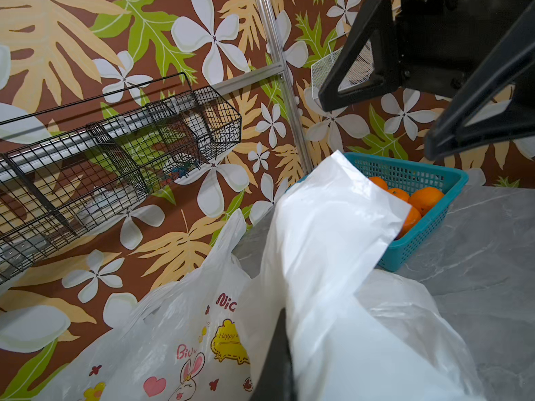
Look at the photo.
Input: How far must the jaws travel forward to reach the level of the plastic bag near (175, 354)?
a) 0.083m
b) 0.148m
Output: b)
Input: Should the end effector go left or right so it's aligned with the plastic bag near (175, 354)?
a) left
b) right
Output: a)
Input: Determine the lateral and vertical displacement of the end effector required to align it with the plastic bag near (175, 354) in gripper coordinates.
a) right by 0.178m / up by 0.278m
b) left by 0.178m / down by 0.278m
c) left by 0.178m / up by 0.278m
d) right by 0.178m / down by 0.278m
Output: b)
